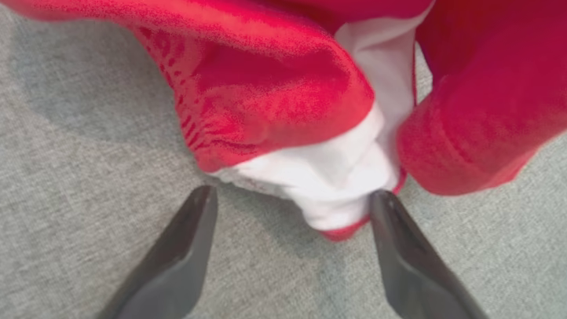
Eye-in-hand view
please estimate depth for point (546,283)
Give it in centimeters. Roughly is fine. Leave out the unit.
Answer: 17
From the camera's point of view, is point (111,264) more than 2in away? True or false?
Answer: true
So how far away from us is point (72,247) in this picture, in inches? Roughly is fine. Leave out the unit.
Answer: 4
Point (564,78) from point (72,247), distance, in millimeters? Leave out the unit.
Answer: 117
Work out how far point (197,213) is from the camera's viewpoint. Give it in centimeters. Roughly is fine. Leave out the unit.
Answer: 9
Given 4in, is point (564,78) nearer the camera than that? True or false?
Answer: true
